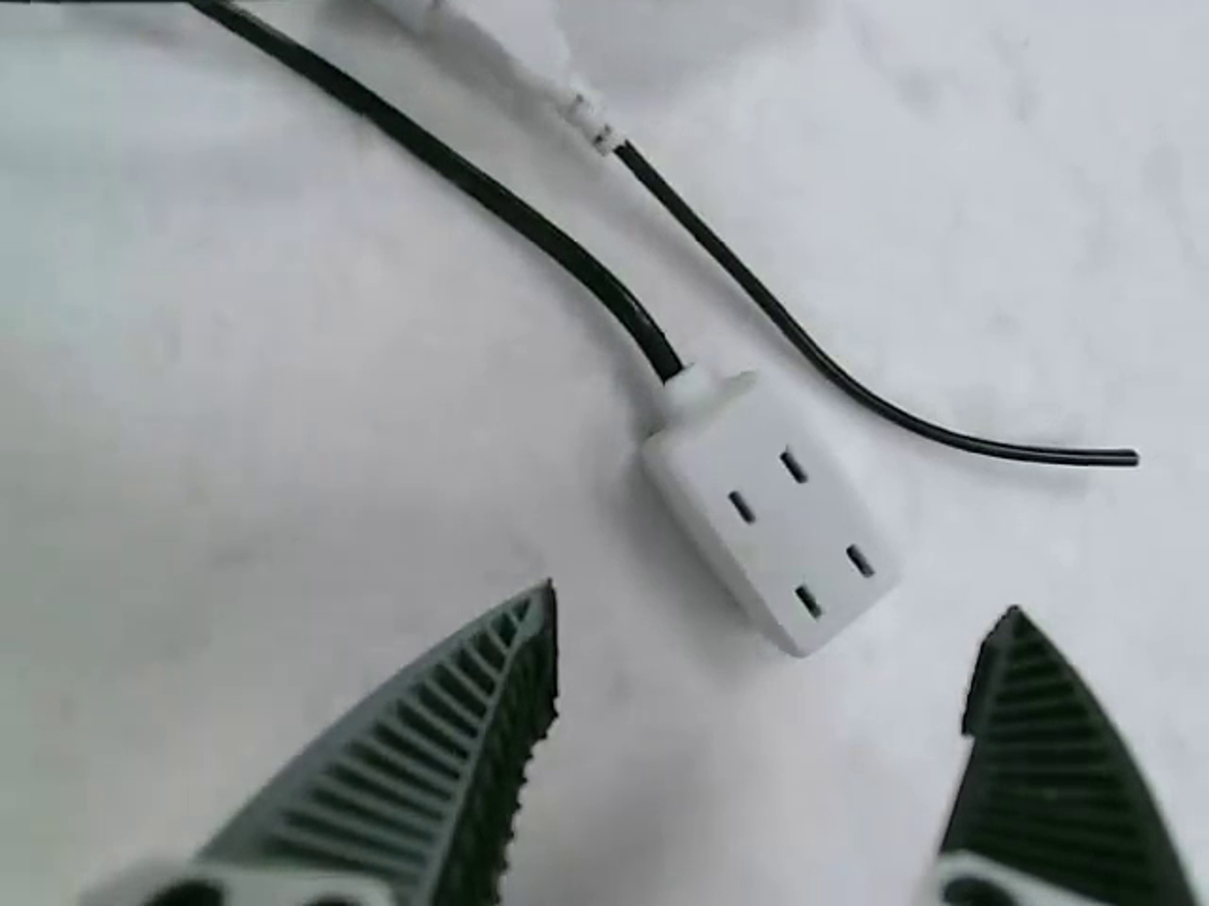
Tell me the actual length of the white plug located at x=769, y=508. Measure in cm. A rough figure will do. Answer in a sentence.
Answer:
In real life, the white plug located at x=769, y=508 is about 6 centimetres long.
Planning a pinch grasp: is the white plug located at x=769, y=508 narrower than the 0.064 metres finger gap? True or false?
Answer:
true
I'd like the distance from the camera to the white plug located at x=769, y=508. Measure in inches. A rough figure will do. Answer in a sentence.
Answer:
From the viewpoint of this photo, the white plug located at x=769, y=508 is 6 inches away.
